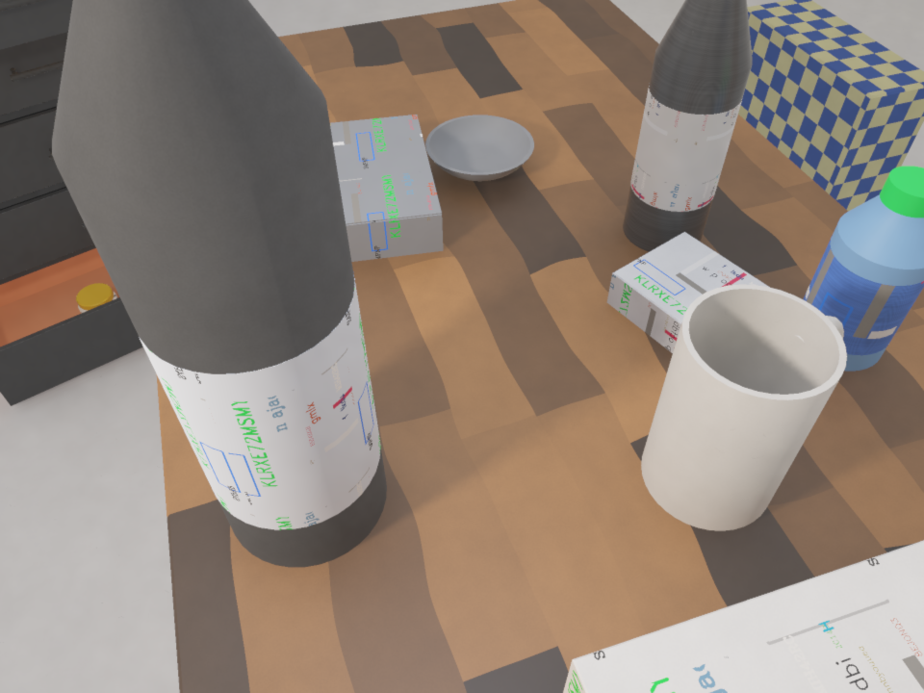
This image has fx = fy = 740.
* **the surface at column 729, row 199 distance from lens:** 595 mm
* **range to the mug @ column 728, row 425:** 335 mm
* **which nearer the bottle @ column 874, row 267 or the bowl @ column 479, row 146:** The bottle
